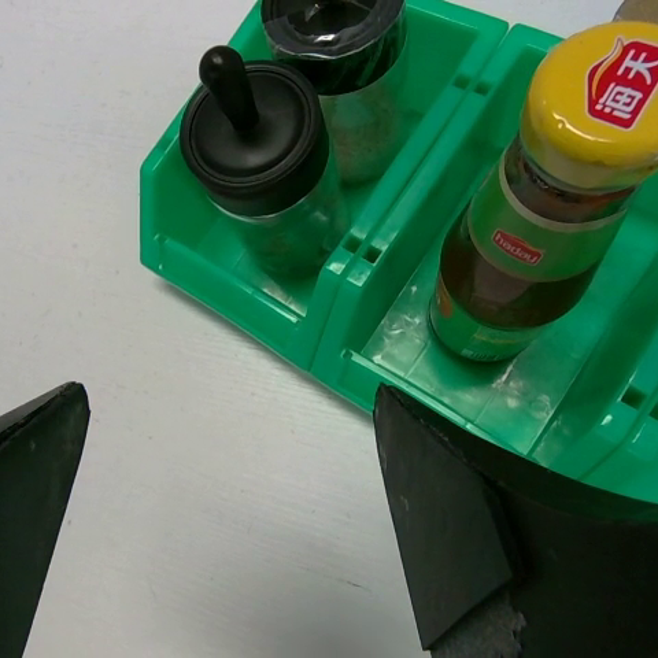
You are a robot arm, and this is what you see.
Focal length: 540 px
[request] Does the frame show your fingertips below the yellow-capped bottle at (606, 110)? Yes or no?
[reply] Yes.
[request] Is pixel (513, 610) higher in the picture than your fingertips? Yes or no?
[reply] No.
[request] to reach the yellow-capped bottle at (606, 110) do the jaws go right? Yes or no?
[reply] Yes.
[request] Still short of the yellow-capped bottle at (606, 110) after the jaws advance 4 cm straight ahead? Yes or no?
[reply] No.
